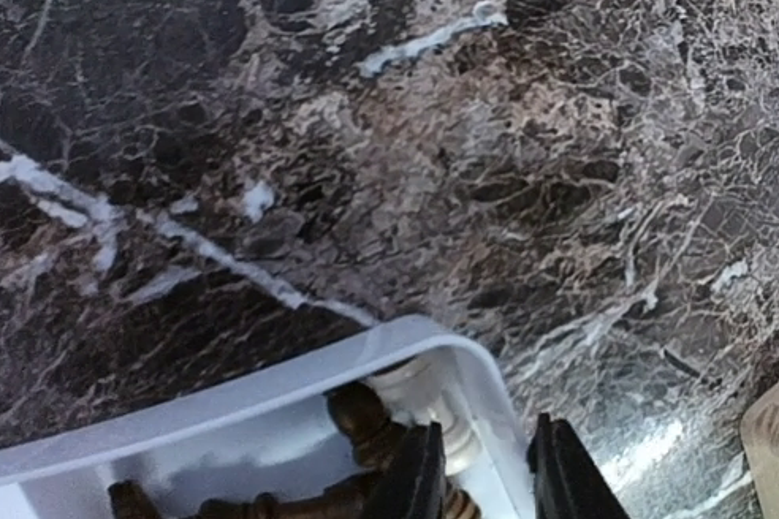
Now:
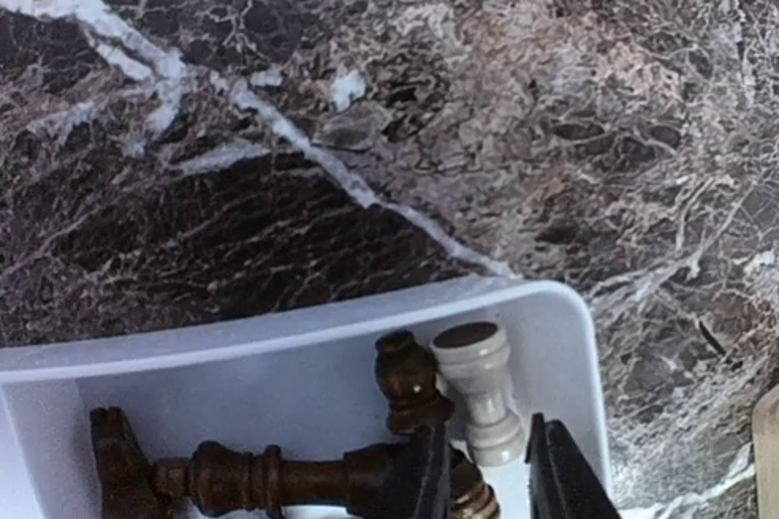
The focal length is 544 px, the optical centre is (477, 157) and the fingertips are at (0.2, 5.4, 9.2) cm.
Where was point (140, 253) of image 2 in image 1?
[114, 377]
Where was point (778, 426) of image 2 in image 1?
[764, 440]
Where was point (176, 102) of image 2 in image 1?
[113, 242]
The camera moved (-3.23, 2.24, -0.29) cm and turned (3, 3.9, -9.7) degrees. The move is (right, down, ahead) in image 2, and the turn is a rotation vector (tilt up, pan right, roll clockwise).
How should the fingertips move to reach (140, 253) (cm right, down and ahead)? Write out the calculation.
Match in image 1: (114, 377)
Lens distortion: too large to triangulate
Depth by eye ≈ 9.9 cm
Right of the camera ≈ -7.2 cm
Down from the camera ≈ 2.1 cm
From the fingertips = (right, down, depth) - fingertips = (-7.2, 2.1, 9.9) - (0.2, 5.4, 9.2) = (-7.4, -3.3, 0.7) cm
Between the fingers? no
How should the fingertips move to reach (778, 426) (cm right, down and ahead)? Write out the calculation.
Match in image 1: (764, 440)
Lens distortion: too large to triangulate
Depth by eye ≈ 14.0 cm
Right of the camera ≈ 9.6 cm
Down from the camera ≈ 8.6 cm
From the fingertips = (right, down, depth) - fingertips = (9.6, 8.6, 14.0) - (0.2, 5.4, 9.2) = (9.4, 3.2, 4.8) cm
Between the fingers? no
